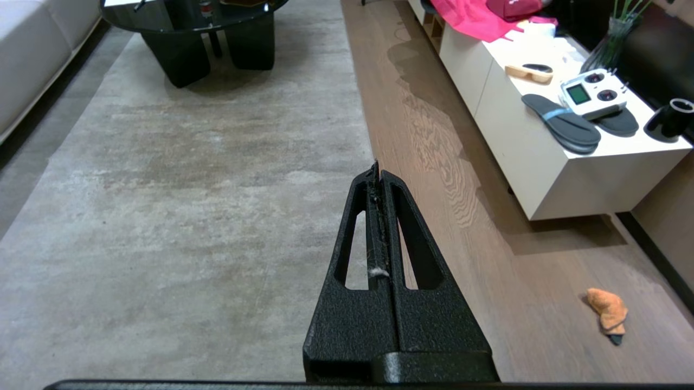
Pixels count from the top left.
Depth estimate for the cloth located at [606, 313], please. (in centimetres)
106.6cm
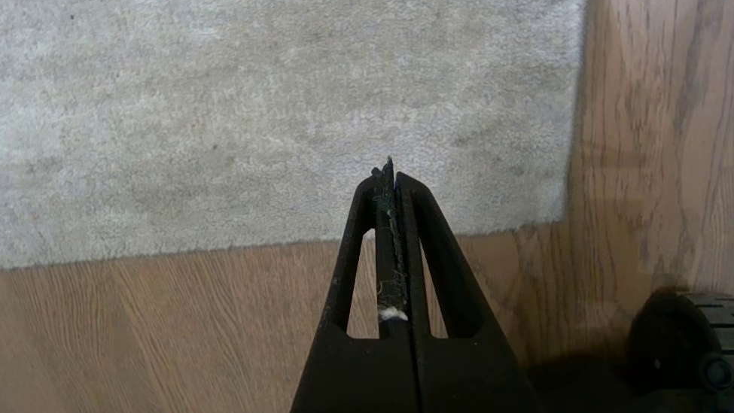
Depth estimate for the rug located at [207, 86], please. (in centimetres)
44.3cm
